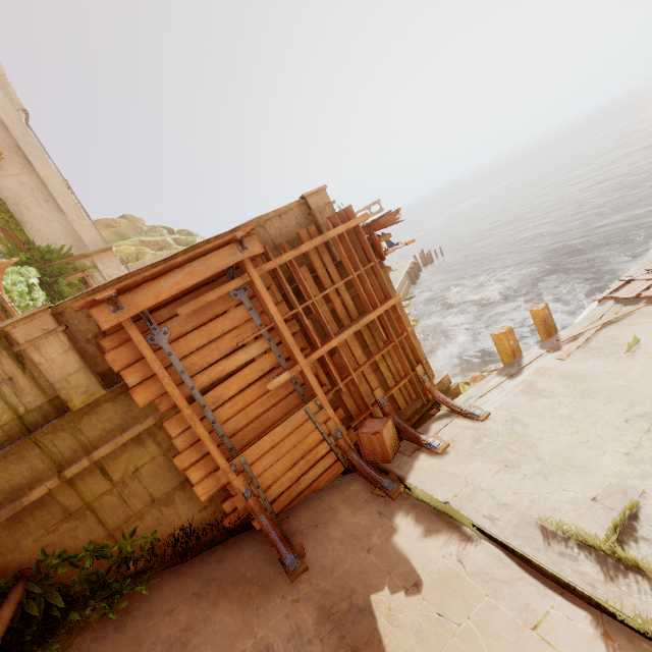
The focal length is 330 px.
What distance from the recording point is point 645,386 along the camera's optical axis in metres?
5.97

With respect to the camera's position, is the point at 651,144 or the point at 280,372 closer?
the point at 280,372

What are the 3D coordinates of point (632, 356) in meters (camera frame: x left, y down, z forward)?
(-6.68, 0.66, 7.11)

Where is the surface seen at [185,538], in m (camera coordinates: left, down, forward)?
(2.22, 3.37, 5.18)

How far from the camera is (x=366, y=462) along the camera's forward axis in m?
6.30

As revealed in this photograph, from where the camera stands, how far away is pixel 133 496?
5.08 m

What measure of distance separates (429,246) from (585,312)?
140ft

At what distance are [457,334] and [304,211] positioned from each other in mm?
13259

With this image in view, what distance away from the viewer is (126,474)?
5.04 metres

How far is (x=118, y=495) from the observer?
4.99m

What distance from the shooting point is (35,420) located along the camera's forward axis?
15.2 ft

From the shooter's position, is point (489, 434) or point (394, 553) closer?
point (394, 553)

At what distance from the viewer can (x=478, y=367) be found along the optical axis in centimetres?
1325

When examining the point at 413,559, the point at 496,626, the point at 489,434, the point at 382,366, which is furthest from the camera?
the point at 382,366

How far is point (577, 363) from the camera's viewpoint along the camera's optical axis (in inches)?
297

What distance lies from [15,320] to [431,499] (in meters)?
6.41

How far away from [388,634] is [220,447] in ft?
11.3

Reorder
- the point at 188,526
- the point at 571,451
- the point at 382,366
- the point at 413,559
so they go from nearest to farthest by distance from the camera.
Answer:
the point at 413,559 < the point at 571,451 < the point at 188,526 < the point at 382,366

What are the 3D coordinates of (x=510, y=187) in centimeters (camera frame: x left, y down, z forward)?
(-4020, -3001, 7088)

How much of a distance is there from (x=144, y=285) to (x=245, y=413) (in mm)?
2654

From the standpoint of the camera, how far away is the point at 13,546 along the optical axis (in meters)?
4.42

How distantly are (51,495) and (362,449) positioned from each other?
487 centimetres

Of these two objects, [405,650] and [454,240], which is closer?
[405,650]
